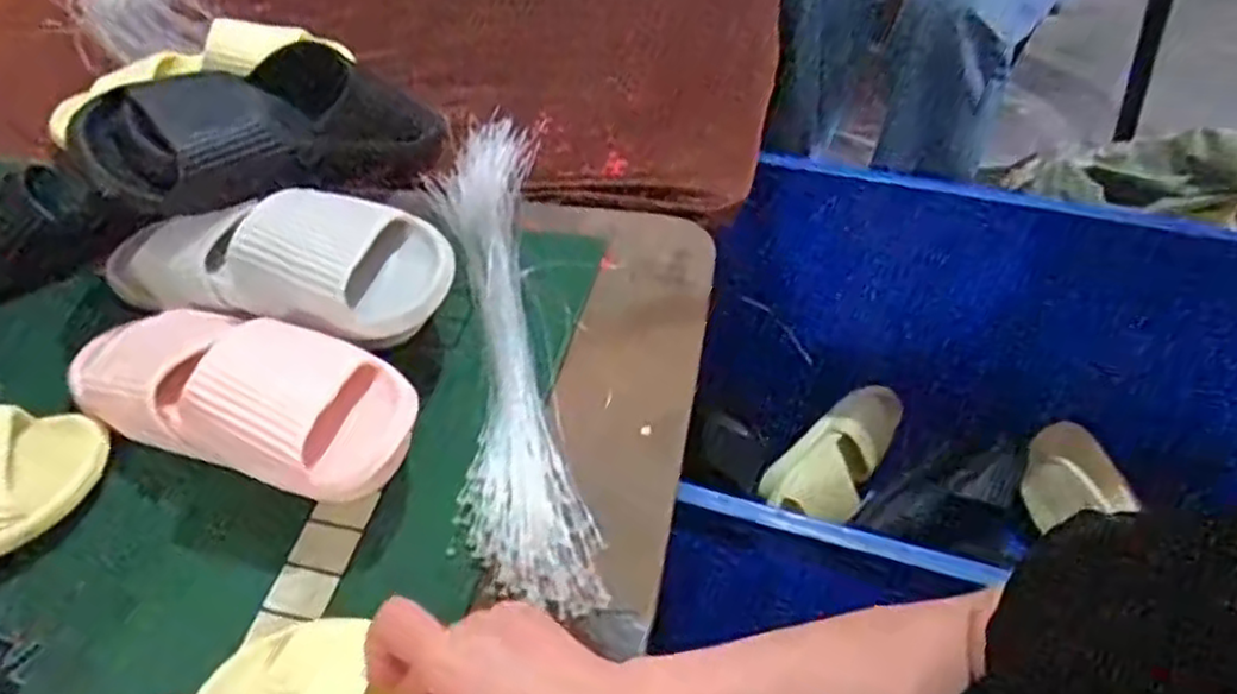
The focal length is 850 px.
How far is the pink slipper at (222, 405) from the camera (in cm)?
55.2
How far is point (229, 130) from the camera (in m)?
0.628
